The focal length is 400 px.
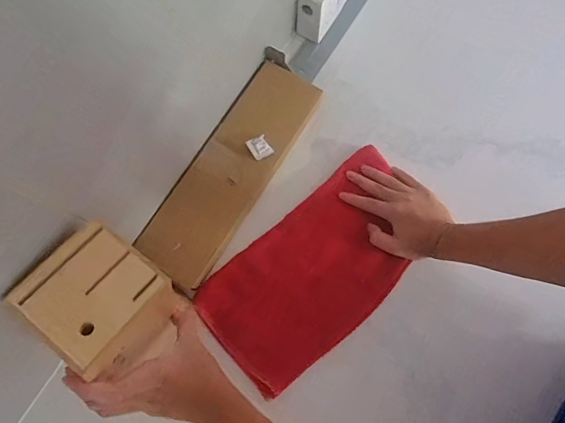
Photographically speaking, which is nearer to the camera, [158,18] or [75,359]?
[75,359]

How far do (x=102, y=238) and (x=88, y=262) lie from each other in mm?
24

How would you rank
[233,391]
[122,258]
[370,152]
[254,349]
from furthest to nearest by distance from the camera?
[370,152]
[254,349]
[233,391]
[122,258]

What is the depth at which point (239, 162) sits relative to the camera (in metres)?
0.56

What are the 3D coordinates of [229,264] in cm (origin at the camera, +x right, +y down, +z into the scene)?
(-7.4, 7.4, 54.7)

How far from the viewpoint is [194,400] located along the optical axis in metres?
0.40

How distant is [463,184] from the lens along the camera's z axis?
0.59 meters

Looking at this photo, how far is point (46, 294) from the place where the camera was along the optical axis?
34.7 centimetres

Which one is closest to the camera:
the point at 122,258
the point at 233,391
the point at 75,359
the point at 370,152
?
the point at 75,359

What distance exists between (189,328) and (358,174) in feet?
1.04

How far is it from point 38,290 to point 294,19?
21.04 inches

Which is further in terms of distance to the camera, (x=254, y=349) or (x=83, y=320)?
(x=254, y=349)

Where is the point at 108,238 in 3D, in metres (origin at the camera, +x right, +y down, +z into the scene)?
(-0.162, 0.025, 0.370)

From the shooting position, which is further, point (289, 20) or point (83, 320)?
point (289, 20)

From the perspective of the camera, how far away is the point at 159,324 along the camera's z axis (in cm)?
43.9

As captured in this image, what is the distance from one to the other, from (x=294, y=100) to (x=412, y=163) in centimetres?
20.3

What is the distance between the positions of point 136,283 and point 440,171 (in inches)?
18.09

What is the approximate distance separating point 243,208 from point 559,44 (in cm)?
66.1

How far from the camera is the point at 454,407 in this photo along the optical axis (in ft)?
1.77

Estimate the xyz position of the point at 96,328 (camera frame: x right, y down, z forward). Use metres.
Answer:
(-0.161, 0.101, 0.341)

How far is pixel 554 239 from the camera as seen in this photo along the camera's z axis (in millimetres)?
392

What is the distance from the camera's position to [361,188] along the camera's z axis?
1.880 ft

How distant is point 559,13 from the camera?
720 mm
